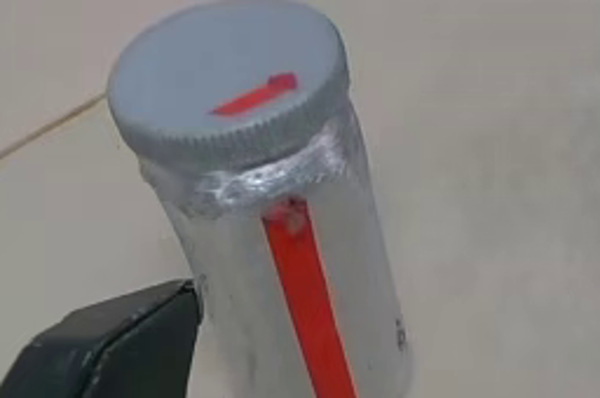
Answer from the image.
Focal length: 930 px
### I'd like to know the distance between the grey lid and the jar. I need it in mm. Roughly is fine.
Straight line: 54 mm.

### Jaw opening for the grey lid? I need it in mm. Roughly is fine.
48 mm, roughly.

